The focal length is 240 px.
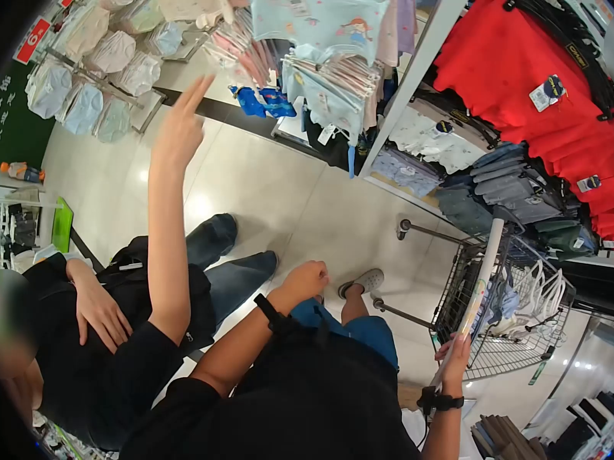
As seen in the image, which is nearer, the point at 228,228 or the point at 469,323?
the point at 469,323

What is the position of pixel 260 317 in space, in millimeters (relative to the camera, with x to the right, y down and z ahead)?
(-84, 156, 393)

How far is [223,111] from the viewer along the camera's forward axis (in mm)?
1392

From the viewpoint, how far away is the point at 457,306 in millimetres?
707

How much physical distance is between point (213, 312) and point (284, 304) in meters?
0.305

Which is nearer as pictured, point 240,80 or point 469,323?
point 469,323

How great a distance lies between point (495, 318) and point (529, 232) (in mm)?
491

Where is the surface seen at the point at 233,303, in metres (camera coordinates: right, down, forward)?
(-0.257, 0.252, 0.755)

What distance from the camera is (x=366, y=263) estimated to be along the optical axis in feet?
4.257

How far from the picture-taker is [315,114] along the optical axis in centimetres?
70.4

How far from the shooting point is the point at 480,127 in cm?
45.4

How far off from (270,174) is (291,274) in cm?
104.0

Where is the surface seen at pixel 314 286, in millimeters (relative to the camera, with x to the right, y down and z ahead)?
(14, 112, 463)

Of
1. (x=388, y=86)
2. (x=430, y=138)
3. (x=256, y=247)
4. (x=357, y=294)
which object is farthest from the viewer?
(x=256, y=247)

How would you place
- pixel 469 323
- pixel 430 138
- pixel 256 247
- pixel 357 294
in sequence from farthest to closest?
pixel 256 247 > pixel 357 294 > pixel 430 138 > pixel 469 323

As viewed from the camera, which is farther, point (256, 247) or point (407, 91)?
point (256, 247)

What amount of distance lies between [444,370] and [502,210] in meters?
0.377

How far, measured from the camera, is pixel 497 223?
38.4cm

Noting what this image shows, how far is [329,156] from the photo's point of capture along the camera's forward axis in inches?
43.07

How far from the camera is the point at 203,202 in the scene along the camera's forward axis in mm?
1493

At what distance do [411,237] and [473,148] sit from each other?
0.826 meters

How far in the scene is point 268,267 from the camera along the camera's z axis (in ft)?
3.863

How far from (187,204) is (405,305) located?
1564mm
